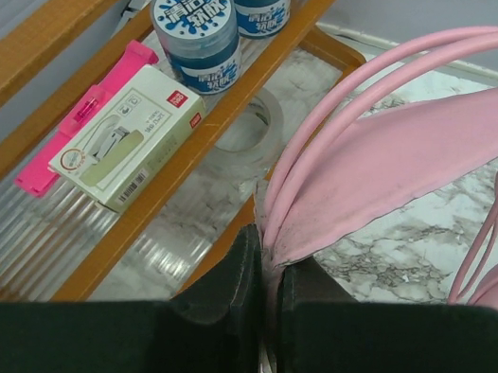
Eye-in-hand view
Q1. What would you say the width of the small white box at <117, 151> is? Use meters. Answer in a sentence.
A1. I'd put it at 0.062 m.

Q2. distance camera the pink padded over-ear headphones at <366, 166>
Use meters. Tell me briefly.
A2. Close to 0.112 m.

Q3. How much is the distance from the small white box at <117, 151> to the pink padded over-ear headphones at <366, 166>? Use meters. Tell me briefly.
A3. Around 0.227 m, point to point.

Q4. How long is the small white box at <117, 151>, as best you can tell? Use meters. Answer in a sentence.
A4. I'd guess 0.110 m.

